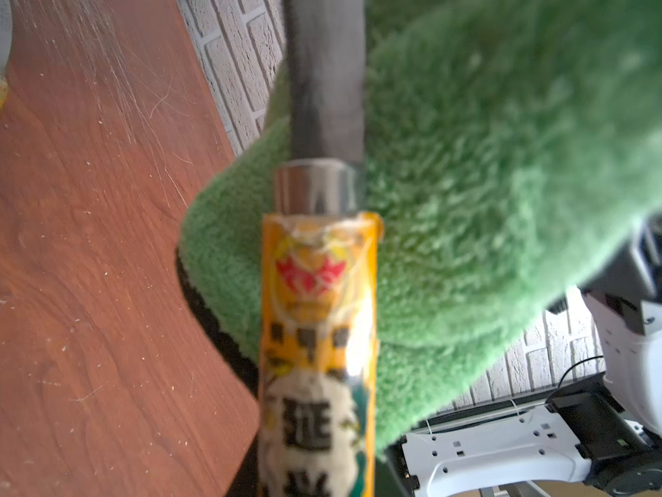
- Hey, which is nearer the camera, point x=7, y=51 or point x=611, y=463? Answer in JSON.
- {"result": "point x=7, y=51"}
- Give me the range from the camera to point x=48, y=86. In centimetres, please. Answer in JSON.
- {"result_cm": 18.8}
- How far away does point x=171, y=89 sit from the point where this was shot, in centimetres? Answer in JSON.
- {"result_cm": 35.9}
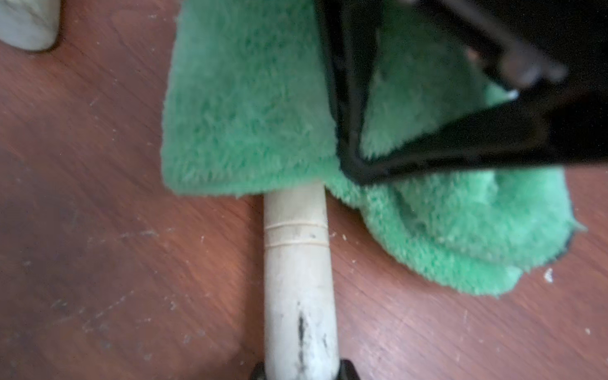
- Hey, which is nearer the camera, point x=215, y=230 or the sickle located at x=298, y=292? Answer in JSON.
- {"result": "sickle located at x=298, y=292"}
- Give me the range from the camera to the fluffy green rag located at x=250, y=98. In centimetres, please. Answer in JSON.
- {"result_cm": 8.1}
- How far away does point x=302, y=195 sit from the point where this was shot, in centimetres? Answer in JSON.
- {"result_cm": 9.7}
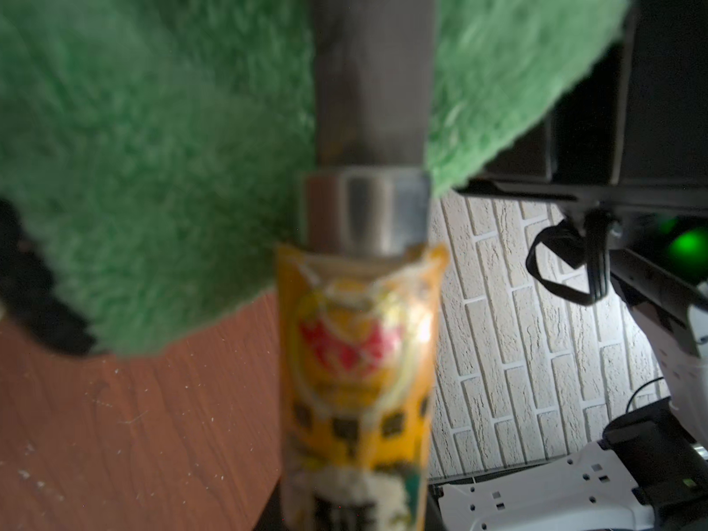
- Hey, which is nearer the camera, point x=587, y=458 or point x=119, y=500? Answer in JSON.
- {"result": "point x=119, y=500"}
- Give me the range from the camera to point x=224, y=491. In centimetres, please. Answer in JSON.
- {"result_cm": 22.2}
- How far away does point x=631, y=392 sit from the point where this was shot, in centimetres? Answer in JSON.
- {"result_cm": 59.7}
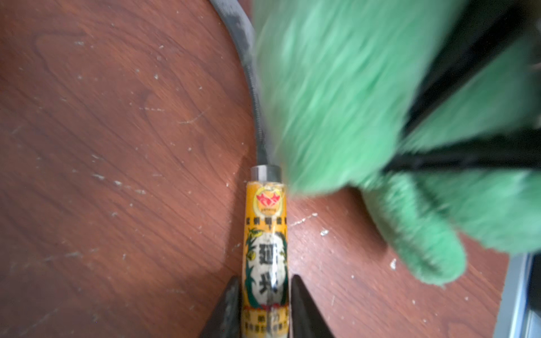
- Hey, which is nearer the camera, point x=285, y=281 or point x=224, y=157? Answer in JSON.
- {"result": "point x=285, y=281"}
- Give me the range from the camera to the green rag located at x=337, y=102. In centimetres, please. Answer in JSON.
- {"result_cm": 5.4}
- How far away does point x=45, y=185 sit from the point where this was shot, in centimetres? Answer in JSON.
- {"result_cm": 8.5}
